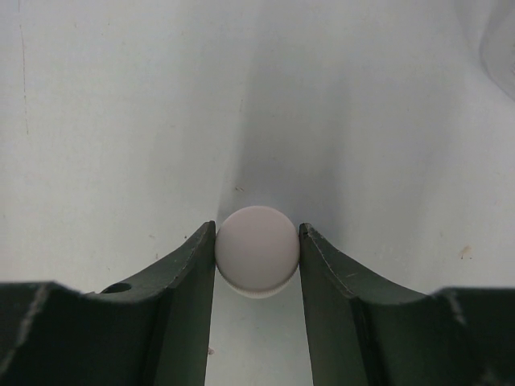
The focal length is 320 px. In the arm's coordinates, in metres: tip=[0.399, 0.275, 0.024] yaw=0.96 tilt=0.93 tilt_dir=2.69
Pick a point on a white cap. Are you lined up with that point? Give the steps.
White cap: at (257, 245)
Going straight down, the gripper lands at: (258, 230)
Gap right in the image ~ 0.004 m
Gap up in the image ~ -0.004 m
Image right, in the arm's axes = (cos(yaw), sin(yaw)) = (cos(0.96), sin(0.96)) = (0.574, 0.819)
Image up, in the arm's axes = (-sin(yaw), cos(yaw)) = (-0.819, 0.574)
Move = gap right * image right + gap up * image up = 0.004 * (0.574, 0.819) + (-0.004) * (-0.819, 0.574) = (0.006, 0.001) m
Target = tip + move = (0.399, 0.275) + (0.006, 0.001) = (0.405, 0.276) m
Length of the move = sqrt(0.006**2 + 0.001**2) = 0.006 m
Lined up (within 0.02 m)? 0.006 < 0.02, so yes
